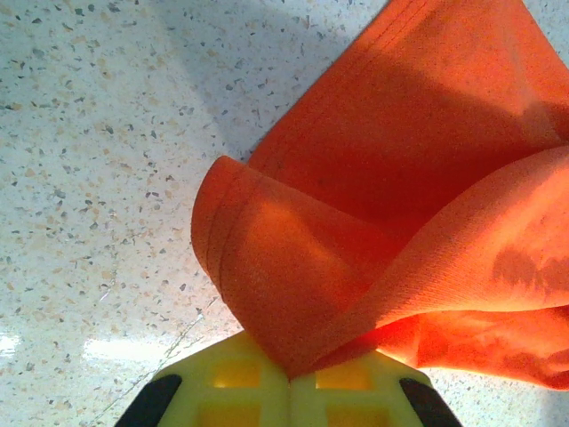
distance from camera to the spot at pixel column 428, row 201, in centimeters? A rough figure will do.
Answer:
Close to 21 cm.
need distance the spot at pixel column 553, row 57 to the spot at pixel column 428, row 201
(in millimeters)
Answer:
approx 155 mm
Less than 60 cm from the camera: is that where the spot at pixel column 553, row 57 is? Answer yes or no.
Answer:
yes
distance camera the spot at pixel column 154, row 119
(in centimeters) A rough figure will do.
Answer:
The spot at pixel column 154, row 119 sits about 15 cm away.
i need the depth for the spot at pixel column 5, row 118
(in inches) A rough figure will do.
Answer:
Close to 5 in.
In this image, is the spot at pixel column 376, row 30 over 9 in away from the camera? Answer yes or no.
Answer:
no
